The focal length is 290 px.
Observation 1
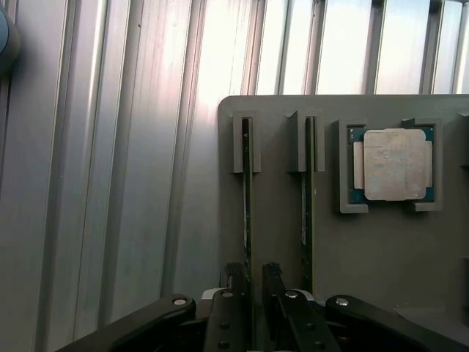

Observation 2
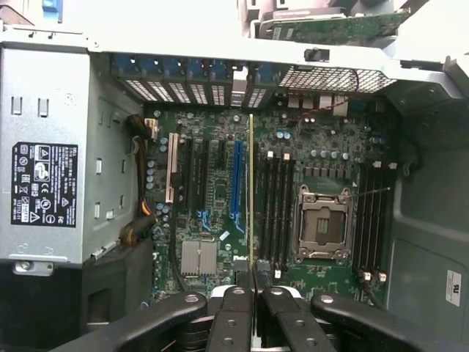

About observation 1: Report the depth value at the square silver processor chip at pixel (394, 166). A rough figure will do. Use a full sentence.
The estimated depth of the square silver processor chip at pixel (394, 166) from the camera is 172 mm.

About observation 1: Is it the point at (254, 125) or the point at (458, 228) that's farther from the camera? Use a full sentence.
Between the point at (254, 125) and the point at (458, 228), the one lying at greater depth is the point at (458, 228).

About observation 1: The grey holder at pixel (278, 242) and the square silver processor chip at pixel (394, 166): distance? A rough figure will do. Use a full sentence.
The actual distance between the grey holder at pixel (278, 242) and the square silver processor chip at pixel (394, 166) is close to 85 mm.

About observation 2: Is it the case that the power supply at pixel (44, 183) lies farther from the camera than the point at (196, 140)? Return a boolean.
False

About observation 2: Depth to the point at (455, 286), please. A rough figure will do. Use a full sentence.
Judging by eye, the point at (455, 286) is 270 mm from the camera.

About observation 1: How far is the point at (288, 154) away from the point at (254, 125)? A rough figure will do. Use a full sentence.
Going straight from the point at (288, 154) to the point at (254, 125) covers 34 mm.

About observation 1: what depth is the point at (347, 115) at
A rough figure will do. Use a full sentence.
The distance between the lens and the point at (347, 115) is 184 mm.

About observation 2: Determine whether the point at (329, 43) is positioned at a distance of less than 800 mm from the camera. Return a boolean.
True

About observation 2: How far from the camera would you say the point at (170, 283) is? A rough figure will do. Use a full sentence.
The point at (170, 283) has a depth from the camera of 374 mm.

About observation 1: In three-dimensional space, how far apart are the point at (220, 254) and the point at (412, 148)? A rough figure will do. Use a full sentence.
The point at (220, 254) and the point at (412, 148) are 136 mm apart.

